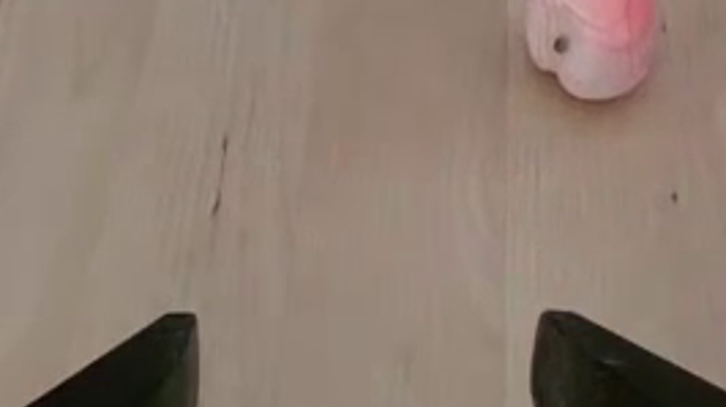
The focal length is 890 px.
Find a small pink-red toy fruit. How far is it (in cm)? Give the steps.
Pixel: (590, 4)
Edges: (525, 25), (656, 25)
Apparent span = 656 - 525 = 131 px
Physical span: about 2.8 cm
Depth = focal length * physical span / apparent span = 890 * 2.8 / 131 = 19.0 cm
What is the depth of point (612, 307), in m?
0.18
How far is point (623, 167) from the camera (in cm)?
19.5
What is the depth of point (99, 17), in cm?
24.0
